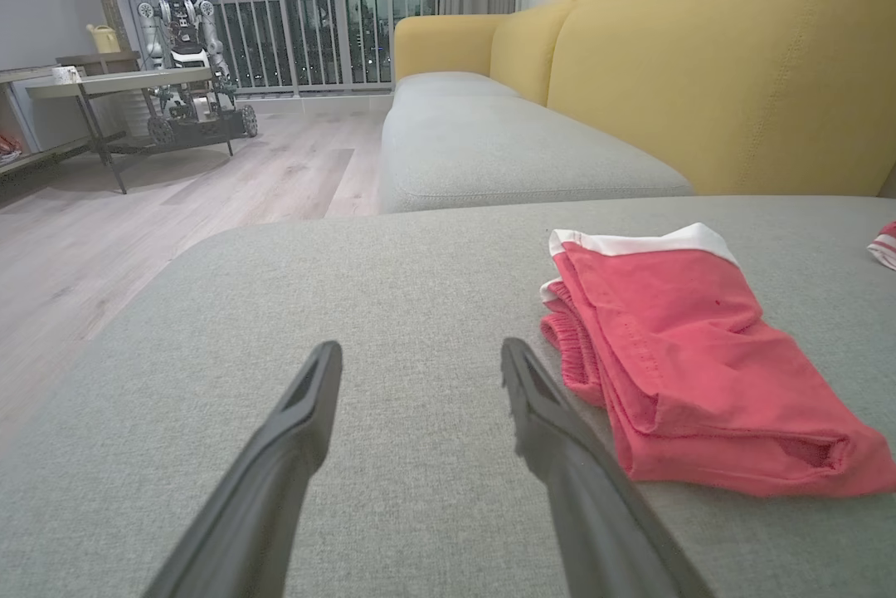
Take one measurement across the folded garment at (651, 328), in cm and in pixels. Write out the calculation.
True size ≈ 17.2 cm
Edge pixels: (572, 231), (787, 495)
Apparent size = sqrt((787 - 572)^2 + (495 - 231)^2) = 340 px
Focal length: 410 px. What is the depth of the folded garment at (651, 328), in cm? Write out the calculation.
Depth = focal length * true size / apparent size = 410 * 17.2 / 340 = 20.7 cm
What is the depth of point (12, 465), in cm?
22.7
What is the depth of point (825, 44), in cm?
55.2
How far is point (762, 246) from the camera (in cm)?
36.8
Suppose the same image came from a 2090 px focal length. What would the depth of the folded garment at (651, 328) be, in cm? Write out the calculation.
Depth = focal length * true size / apparent size = 2090 * 17.2 / 340 = 105.7 cm
